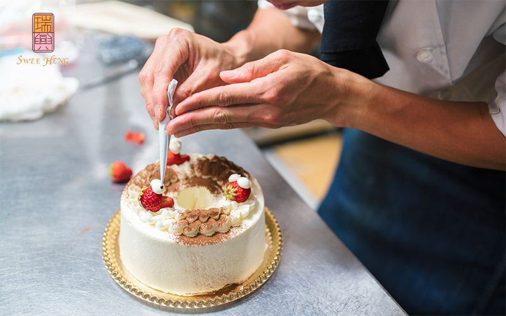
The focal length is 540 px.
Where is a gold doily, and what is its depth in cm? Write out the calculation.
Location: (194, 299)
Endpoints: (109, 273), (275, 269)
Size in the image = √((275 − 109)² + (273 − 269)²) = 166 px
Actual size ≈ 20.0 cm
Depth = focal length × actual size ÷ size in the image = 540 × 20.0 ÷ 166 = 65.1 cm
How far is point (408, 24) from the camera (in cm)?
64.2
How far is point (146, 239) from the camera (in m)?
0.62
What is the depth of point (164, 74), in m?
0.64
